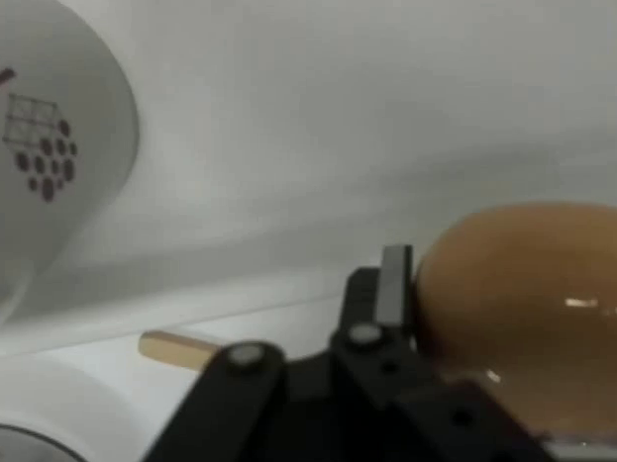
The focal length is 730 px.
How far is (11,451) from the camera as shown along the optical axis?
29.4cm

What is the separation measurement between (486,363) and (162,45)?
0.473 ft

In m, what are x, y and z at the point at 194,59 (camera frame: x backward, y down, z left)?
(-0.226, -0.052, 0.034)

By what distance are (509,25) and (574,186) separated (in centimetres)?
5.5

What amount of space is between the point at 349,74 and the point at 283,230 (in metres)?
0.057

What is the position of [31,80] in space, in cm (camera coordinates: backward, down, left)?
(-19.2, -3.8, 6.8)

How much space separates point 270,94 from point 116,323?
0.335 ft

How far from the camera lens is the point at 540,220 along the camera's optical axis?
0.462 ft

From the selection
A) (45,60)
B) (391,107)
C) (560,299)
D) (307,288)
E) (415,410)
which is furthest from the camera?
(307,288)

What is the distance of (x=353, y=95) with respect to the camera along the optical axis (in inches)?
8.72

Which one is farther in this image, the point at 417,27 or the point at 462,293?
the point at 417,27

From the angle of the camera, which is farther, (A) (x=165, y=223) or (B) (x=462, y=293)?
(A) (x=165, y=223)

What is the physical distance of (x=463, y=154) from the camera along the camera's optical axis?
22.4cm

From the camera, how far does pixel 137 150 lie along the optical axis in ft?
0.804

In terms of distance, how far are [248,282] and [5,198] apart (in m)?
0.093

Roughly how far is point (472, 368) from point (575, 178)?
0.351 ft

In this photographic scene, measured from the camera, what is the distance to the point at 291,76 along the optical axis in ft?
0.730

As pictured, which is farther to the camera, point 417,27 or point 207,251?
point 207,251

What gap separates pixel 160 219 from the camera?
0.253 metres

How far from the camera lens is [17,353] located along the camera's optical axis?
0.286 meters

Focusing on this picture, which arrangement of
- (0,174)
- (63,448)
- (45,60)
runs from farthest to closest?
1. (63,448)
2. (45,60)
3. (0,174)

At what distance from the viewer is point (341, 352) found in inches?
4.67

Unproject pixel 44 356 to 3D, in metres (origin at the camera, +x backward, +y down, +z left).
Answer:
(-0.287, 0.046, 0.096)
